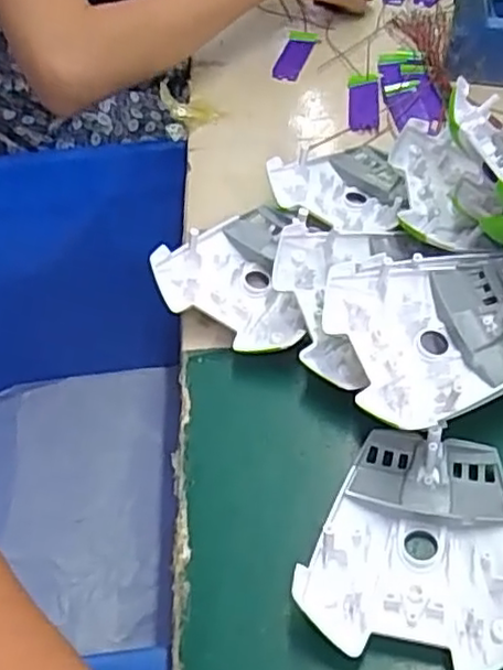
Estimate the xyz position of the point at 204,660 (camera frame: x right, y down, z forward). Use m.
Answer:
(-0.019, 0.142, 0.323)

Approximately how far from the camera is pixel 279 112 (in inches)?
23.77

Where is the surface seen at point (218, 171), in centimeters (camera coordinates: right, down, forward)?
(-2.5, -13.1, 56.2)

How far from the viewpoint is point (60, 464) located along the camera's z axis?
87.2 cm

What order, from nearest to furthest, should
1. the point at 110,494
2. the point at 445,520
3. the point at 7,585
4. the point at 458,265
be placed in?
1. the point at 7,585
2. the point at 445,520
3. the point at 458,265
4. the point at 110,494

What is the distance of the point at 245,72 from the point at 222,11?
2.23 inches

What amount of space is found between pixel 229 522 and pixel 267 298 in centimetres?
14.8

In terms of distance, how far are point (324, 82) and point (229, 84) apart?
0.09 meters

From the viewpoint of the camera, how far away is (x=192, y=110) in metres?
0.60

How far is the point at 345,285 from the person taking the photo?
0.39m

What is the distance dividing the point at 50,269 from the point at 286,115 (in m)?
0.33

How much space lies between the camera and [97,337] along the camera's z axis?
87.0cm

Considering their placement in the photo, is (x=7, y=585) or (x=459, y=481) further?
(x=459, y=481)

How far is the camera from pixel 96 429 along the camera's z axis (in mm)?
889

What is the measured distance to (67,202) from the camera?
70.0 centimetres

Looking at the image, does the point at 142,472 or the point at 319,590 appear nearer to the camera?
the point at 319,590

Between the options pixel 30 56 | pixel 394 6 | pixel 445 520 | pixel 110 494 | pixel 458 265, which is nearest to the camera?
pixel 445 520

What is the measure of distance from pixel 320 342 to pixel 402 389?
61 millimetres

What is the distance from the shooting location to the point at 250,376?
1.373 ft

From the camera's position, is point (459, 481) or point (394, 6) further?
point (394, 6)

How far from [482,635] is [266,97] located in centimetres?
47.4

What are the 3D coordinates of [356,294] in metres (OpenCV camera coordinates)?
(0.059, -0.023, 0.392)

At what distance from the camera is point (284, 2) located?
725mm
